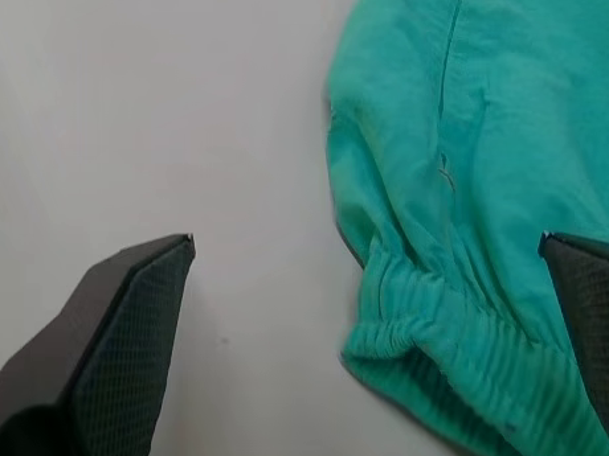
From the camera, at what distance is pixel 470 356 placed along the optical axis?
11.2cm

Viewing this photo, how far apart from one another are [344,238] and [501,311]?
0.143 ft

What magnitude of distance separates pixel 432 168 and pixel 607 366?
0.074 meters

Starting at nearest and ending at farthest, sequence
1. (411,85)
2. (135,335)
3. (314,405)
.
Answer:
1. (135,335)
2. (314,405)
3. (411,85)

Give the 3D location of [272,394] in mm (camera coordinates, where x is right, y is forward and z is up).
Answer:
(-7, 111, -35)

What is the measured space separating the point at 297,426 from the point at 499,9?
0.629ft

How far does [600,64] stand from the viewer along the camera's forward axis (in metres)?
0.219

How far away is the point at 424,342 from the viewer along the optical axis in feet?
0.366

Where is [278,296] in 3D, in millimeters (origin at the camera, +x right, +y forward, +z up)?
(-6, 124, -16)

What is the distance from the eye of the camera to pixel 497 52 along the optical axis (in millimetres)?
197

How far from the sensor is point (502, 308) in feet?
0.399

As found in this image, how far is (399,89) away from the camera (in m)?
0.155

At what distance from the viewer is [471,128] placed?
16.4cm

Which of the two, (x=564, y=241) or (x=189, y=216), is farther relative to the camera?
(x=189, y=216)

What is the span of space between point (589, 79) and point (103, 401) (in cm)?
22.1

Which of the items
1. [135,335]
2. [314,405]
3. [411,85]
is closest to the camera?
[135,335]

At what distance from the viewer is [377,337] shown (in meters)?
0.117

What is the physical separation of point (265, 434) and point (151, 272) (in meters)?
0.045

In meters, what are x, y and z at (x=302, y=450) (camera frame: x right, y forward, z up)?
(0.000, 0.106, -0.044)

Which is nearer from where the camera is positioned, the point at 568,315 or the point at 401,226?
the point at 568,315

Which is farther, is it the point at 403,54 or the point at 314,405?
the point at 403,54

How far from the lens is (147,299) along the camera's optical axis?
0.078 m

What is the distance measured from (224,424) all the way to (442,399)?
48 millimetres
